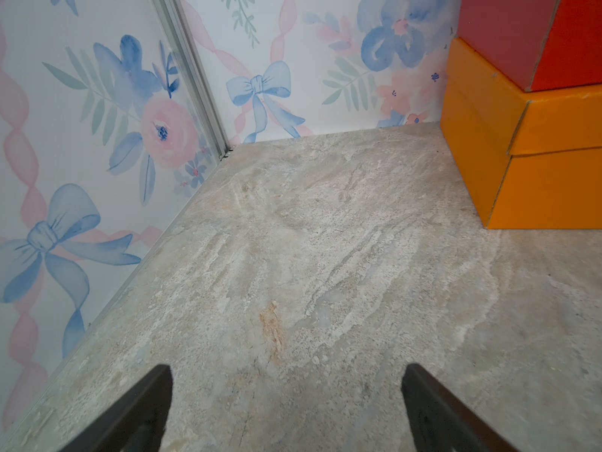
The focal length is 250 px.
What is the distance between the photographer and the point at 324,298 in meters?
0.238

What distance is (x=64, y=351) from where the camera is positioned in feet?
0.942

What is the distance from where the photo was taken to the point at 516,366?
17.6cm

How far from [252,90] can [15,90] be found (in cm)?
35.4

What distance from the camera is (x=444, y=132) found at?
40.9 cm

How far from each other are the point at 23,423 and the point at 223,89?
0.542 meters

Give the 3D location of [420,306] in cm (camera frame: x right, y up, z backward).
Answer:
(9.9, -6.4, -21.6)

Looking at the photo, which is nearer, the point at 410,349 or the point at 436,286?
the point at 410,349

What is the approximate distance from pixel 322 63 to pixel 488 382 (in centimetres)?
48.4

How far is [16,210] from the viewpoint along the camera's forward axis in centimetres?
25.4

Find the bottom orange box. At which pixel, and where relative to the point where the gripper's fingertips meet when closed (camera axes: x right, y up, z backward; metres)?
[577, 176], offset (0.225, 0.089, -0.120)

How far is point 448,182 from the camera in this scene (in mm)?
327

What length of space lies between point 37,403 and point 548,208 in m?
0.485

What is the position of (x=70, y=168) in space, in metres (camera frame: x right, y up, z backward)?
(-0.285, 0.066, -0.301)

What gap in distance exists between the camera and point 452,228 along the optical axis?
271 mm

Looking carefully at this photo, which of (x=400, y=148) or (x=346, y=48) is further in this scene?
(x=346, y=48)

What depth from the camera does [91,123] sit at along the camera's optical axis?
32.5 cm

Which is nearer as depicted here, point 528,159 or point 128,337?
point 528,159
